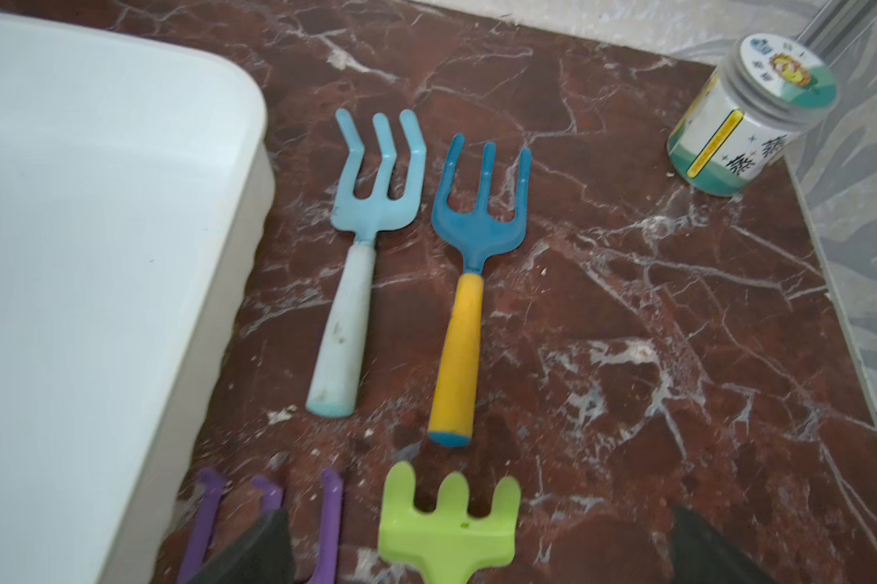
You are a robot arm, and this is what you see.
Q1. Moving forward 10 centimetres along where it's aimed, does the hand stay short of the purple rake near (330, 537)?
[1] No
[2] Yes
A1. 1

Q2. Find the left/right offset of the purple rake near (330, 537) relative to the tips of the gripper.
[1] 8 centimetres right
[2] 8 centimetres left
A2. 2

Q3. What left/right and up/down correction puts the green hand rake near (448, 530) dead ahead of the jaws?
[1] 2 centimetres left / 10 centimetres down
[2] 2 centimetres left / 10 centimetres up
A3. 1

Q4. After a 11 centimetres push forward along its pointing axis, is the end effector still shy of the green hand rake near (448, 530)?
[1] Yes
[2] No
A4. 2

Q5. wrist camera: gripper needs up or down to point at the purple rake near (330, 537)?
[1] down
[2] up
A5. 1

